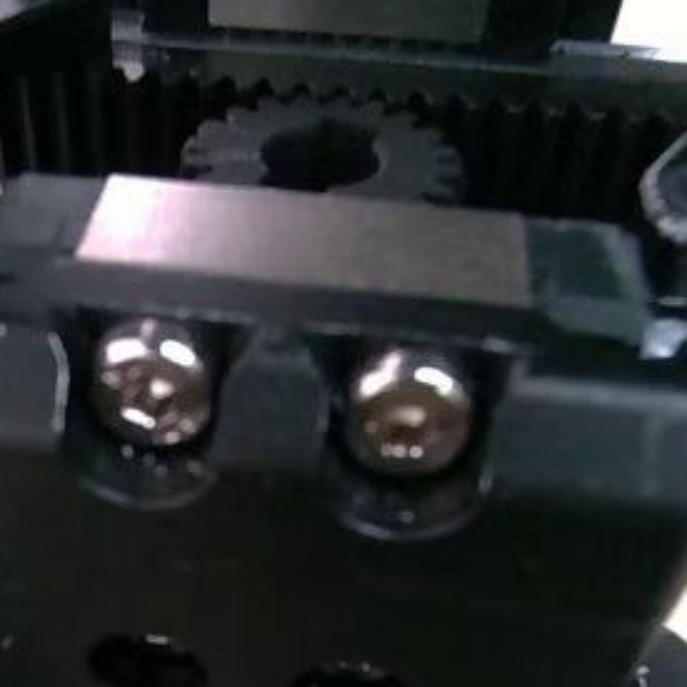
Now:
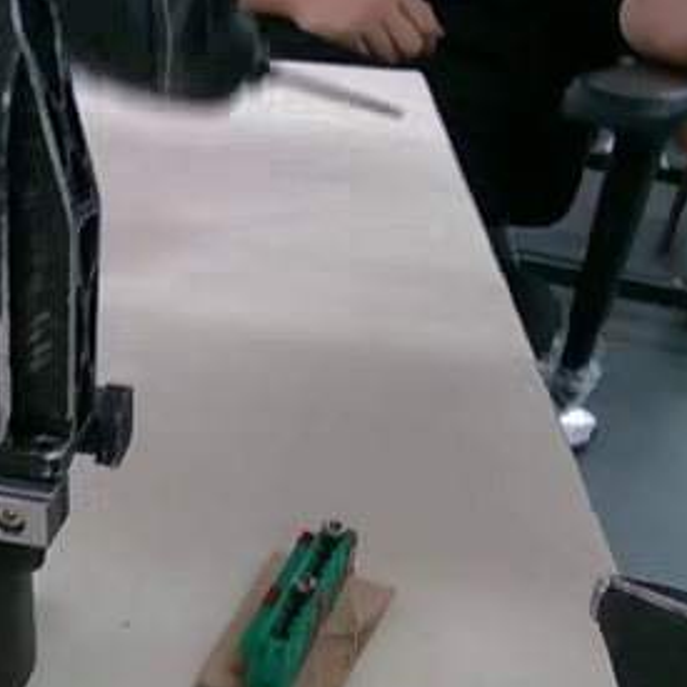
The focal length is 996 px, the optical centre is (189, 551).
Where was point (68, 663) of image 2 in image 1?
out of view
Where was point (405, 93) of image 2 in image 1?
out of view
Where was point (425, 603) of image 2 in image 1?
out of view
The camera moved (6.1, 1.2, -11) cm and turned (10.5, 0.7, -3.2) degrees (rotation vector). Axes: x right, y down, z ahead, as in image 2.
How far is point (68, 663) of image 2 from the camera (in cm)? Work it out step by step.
In image 1: out of view, so can't triangulate
Depth ~ 20.9 cm
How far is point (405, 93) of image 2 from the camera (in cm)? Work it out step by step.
In image 1: out of view, so can't triangulate
Depth ~ 62.4 cm
